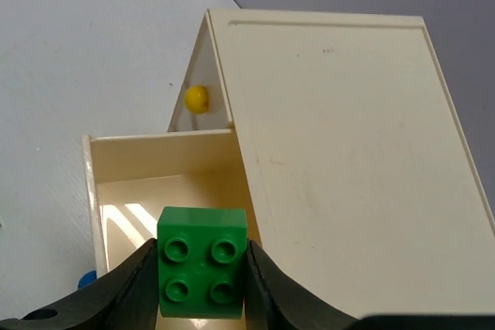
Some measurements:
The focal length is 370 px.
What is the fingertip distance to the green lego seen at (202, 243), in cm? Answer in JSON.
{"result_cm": 1.8}
